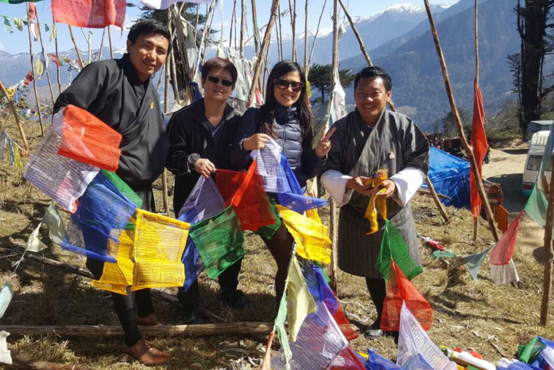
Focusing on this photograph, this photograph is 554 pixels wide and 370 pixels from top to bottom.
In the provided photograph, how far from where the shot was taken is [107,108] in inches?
66.2

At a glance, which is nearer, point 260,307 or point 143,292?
point 143,292

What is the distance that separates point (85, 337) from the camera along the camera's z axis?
2.12 m

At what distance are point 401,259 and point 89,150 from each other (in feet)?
4.73

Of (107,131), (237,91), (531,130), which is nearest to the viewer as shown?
(107,131)

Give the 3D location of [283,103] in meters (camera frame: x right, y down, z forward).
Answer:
(0.03, -0.36, 1.95)

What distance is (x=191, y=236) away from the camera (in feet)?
5.95

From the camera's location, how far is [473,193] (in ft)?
11.8

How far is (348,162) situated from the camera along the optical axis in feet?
6.90

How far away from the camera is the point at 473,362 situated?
2039 mm

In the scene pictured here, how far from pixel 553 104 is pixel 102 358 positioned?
115ft

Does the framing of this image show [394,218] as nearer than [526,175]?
Yes

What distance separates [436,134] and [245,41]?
14.9 metres

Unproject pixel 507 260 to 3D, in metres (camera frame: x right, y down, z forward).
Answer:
(1.44, 0.47, 2.74)

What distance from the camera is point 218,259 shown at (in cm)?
189

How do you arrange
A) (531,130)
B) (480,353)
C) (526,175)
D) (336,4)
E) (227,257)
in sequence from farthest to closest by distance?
(531,130)
(526,175)
(336,4)
(480,353)
(227,257)

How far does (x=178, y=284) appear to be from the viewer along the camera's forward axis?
1688mm

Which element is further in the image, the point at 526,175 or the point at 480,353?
the point at 526,175

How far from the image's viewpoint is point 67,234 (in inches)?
67.2

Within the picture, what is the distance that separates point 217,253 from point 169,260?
25 centimetres

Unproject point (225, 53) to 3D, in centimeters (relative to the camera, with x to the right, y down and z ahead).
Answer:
(-46, -117, 392)

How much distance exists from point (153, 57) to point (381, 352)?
1.76m

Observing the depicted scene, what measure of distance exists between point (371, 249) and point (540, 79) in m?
18.7
